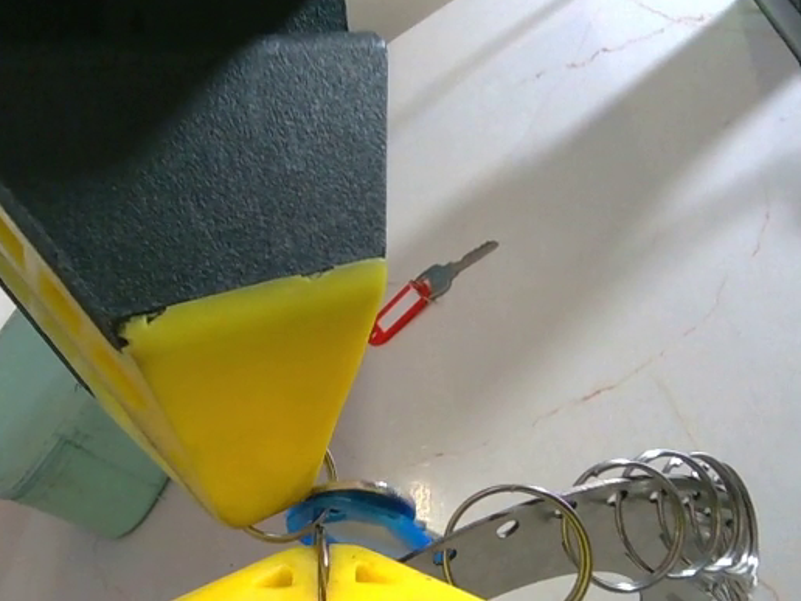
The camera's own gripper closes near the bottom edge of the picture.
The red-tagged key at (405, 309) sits 280 millimeters from the gripper's fingertips.
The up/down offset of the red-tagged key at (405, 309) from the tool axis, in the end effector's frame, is 62 millimeters down.
